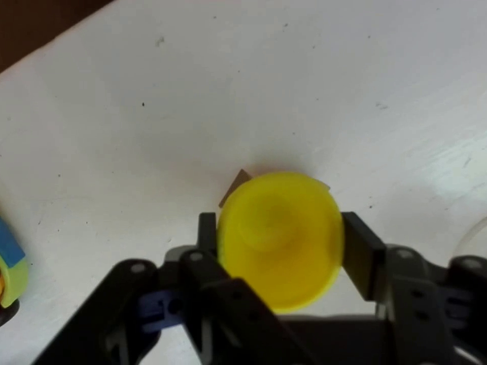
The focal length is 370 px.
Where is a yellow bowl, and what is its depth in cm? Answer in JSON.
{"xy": [280, 222], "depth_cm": 17.8}
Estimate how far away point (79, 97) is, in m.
0.221
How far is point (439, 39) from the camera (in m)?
0.205
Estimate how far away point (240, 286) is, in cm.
10.1
